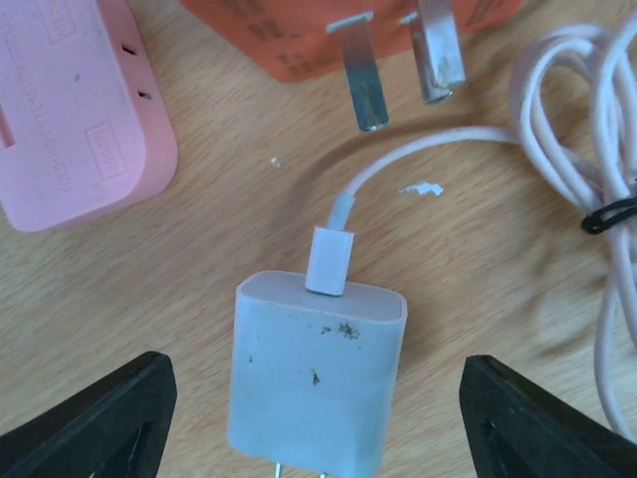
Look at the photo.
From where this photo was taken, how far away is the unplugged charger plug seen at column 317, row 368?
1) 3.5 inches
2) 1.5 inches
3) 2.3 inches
1
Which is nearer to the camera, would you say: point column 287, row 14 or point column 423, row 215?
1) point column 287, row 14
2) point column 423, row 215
1
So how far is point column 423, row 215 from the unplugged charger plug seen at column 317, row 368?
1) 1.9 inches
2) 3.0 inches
1
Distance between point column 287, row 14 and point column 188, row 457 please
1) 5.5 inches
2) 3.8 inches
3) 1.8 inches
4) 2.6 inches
1
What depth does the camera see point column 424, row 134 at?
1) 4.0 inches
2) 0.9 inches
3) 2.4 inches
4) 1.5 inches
1
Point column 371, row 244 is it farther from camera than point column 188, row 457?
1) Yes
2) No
2
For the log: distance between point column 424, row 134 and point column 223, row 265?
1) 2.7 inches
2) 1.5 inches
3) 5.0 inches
1
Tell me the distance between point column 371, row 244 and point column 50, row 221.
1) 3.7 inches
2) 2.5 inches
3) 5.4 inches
1
